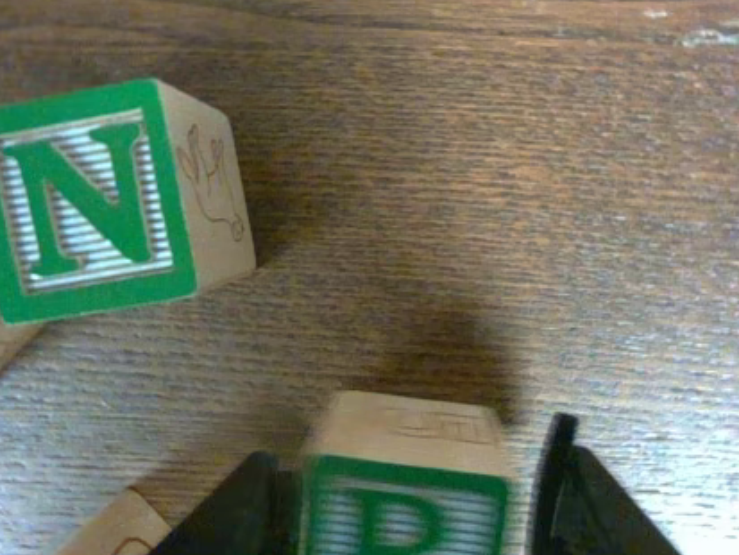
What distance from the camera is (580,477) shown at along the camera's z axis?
3.04 inches

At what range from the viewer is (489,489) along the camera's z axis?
0.080m

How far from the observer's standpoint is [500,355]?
0.360 feet

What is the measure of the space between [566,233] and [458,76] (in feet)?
0.114

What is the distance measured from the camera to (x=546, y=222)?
10.6 centimetres

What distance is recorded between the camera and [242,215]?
0.349ft

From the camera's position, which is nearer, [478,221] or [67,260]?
[67,260]

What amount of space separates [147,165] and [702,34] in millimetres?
96

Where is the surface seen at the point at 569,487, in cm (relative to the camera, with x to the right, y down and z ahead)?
(2.7, 2.8, 7.6)

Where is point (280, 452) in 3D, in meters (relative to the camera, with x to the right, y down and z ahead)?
(-0.017, 0.034, 0.115)

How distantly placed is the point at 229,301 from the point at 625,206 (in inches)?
2.99

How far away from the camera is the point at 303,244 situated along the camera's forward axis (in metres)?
0.110

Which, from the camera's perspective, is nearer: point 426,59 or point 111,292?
point 111,292

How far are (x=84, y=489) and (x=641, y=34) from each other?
0.453ft

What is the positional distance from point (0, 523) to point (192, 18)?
0.358 ft

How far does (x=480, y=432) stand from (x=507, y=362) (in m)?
0.019

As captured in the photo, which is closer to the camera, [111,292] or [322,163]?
[111,292]

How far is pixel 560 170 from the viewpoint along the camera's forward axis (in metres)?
0.105

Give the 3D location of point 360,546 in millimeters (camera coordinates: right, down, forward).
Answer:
(-1, 38, 82)

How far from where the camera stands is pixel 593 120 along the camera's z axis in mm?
104

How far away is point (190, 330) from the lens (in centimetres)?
11.4
